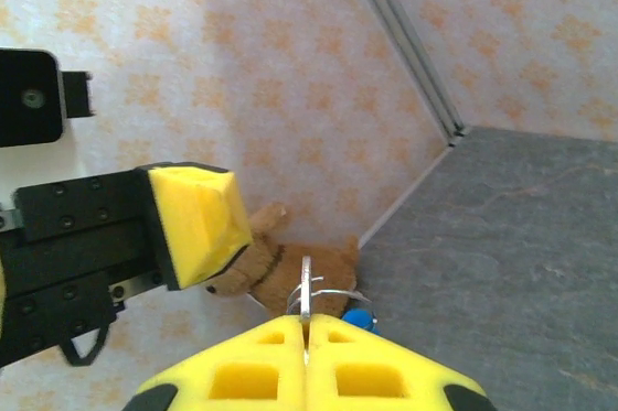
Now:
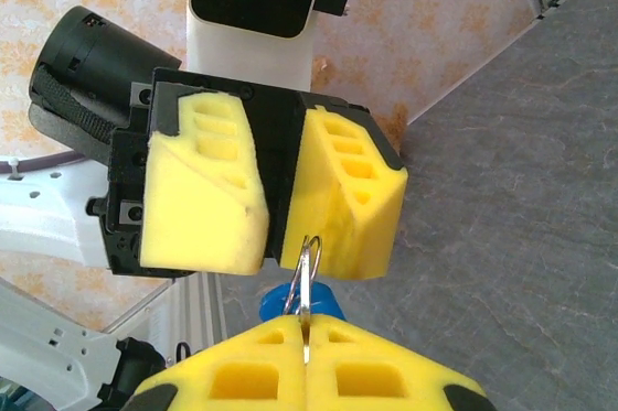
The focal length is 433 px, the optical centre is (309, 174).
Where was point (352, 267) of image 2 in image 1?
moved
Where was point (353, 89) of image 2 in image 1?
[302, 221]
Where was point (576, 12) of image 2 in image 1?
[478, 142]
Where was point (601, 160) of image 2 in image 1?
[530, 273]
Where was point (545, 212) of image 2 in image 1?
[497, 326]
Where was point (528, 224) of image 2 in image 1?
[484, 339]
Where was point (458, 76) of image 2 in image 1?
[391, 198]
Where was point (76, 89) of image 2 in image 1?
moved
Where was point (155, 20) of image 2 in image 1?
hidden
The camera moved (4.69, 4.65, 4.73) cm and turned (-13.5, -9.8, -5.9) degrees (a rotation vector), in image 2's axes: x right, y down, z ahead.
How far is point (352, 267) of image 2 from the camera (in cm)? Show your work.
Match in image 1: it moved, so can't triangulate
Depth by eye ~ 10.2 cm
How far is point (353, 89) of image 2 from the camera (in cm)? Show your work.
Match in image 1: (302, 221)
Lens distortion: small
Corrected for the turn = (302, 221) rotated by (13.5, 9.8, 5.9) degrees = (377, 121)
Parallax in y = 121 - 89 = 32 px
Pixels from centre = 121 - 174 = -53 px
Depth = (focal length * move down - pixels from centre * move ahead) / parallax = (433 * 4.65 - (-53) * 4.73) / 32 = (2013.45 - (-250.69)) / 32 = 2264.14 / 32 = 70.8 cm
